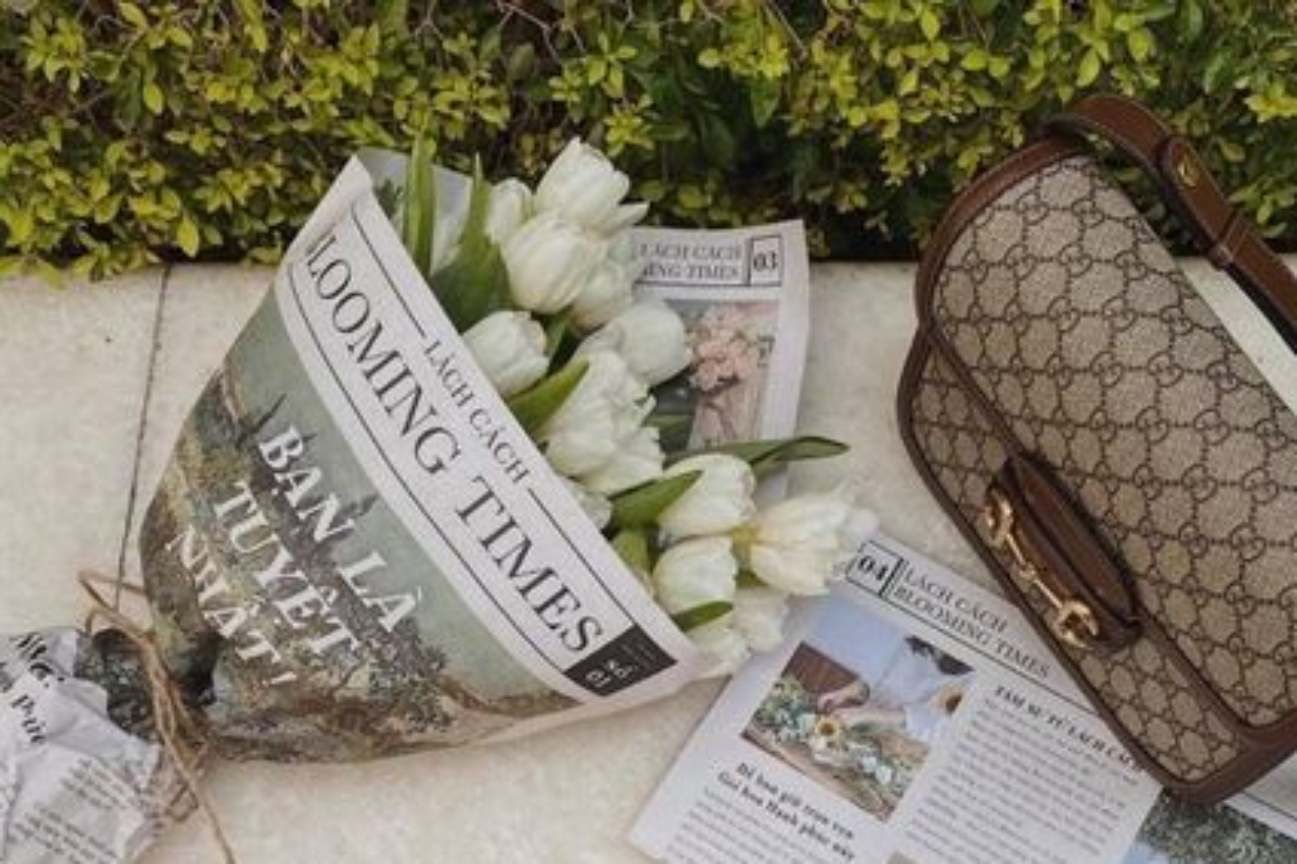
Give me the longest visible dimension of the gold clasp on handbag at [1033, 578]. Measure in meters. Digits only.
0.082
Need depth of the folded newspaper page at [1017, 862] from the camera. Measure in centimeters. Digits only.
120.2
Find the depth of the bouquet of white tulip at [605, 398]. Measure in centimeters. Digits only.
105.4
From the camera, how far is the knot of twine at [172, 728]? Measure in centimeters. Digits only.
111.1
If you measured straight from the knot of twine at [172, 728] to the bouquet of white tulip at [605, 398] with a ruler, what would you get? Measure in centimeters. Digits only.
24.3
